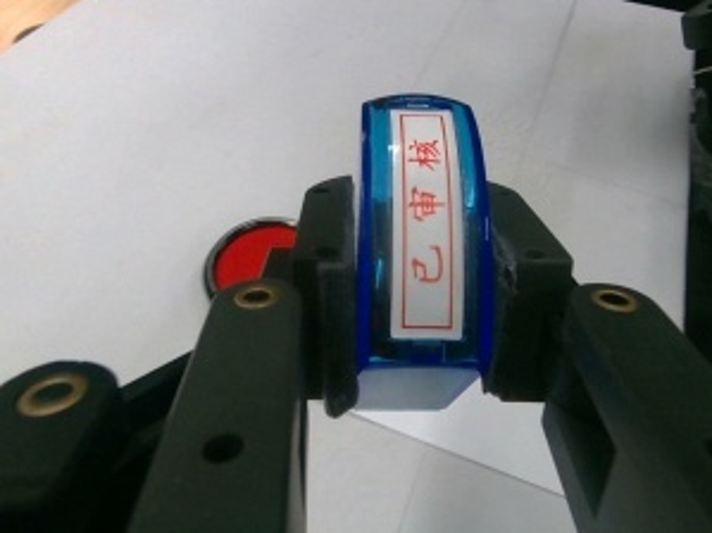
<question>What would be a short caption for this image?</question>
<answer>Gripper holding a blue stamp</answer>
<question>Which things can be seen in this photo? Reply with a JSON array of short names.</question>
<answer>["black gripper", "blue stamp", "round red ink pad", "white paper"]</answer>
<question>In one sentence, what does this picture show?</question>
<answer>A black gripper holds a blue stamp with red Chinese characters on its label, above a white surface with a round red ink pad on it.</answer>
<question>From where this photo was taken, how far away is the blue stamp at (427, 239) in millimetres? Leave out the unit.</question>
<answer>92</answer>
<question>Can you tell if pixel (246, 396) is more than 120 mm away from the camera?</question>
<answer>no</answer>
